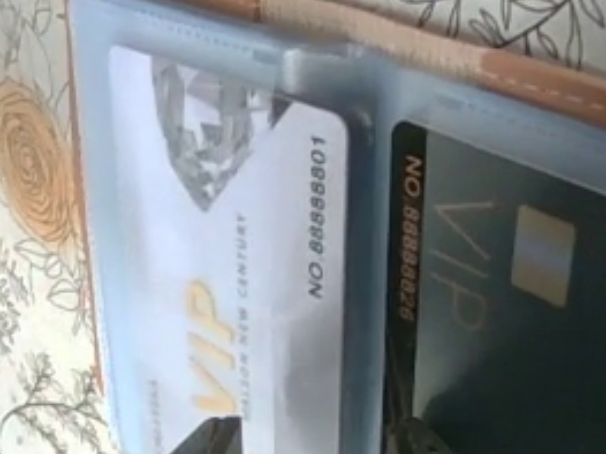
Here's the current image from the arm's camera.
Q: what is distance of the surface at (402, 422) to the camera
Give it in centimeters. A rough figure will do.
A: ~14 cm.
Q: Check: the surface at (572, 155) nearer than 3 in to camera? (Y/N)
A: N.
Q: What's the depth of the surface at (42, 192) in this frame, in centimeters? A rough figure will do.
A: ~24 cm.
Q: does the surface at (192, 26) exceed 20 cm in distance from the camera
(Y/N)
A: N.
